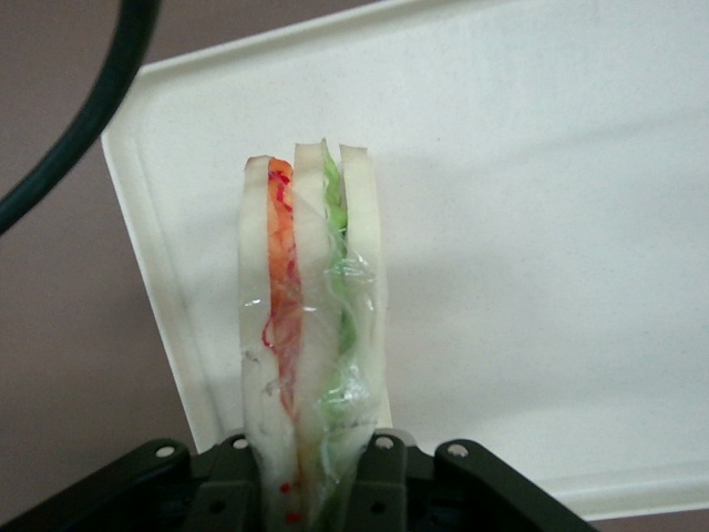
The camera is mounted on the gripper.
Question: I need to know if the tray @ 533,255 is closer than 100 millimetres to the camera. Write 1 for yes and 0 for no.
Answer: 0

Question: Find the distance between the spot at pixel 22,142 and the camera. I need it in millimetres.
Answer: 221

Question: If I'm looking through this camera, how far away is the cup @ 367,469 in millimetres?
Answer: not visible

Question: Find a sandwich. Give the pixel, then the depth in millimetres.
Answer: 310,344, 115 millimetres

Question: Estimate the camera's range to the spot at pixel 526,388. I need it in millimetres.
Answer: 223

